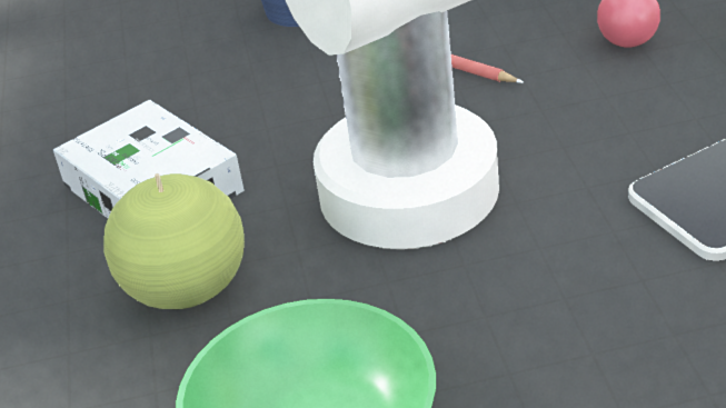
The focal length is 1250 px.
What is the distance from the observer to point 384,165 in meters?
0.655

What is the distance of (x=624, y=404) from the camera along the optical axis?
1.846ft

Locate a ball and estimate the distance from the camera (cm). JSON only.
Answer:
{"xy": [628, 16], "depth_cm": 77.3}

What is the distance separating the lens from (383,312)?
23.01 inches

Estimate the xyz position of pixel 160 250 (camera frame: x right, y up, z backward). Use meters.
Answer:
(-0.098, -0.022, -0.607)

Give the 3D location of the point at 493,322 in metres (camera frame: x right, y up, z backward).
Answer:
(0.064, -0.059, -0.614)

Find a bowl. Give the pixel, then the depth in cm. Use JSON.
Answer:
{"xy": [308, 386], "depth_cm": 58.9}

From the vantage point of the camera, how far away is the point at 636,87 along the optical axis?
0.763 m

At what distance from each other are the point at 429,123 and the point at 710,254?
6.20 inches

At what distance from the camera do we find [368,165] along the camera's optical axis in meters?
0.662

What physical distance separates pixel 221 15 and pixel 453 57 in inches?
7.47

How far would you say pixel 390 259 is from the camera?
0.661 meters

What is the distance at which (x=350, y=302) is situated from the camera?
593 millimetres

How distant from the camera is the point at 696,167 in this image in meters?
0.680
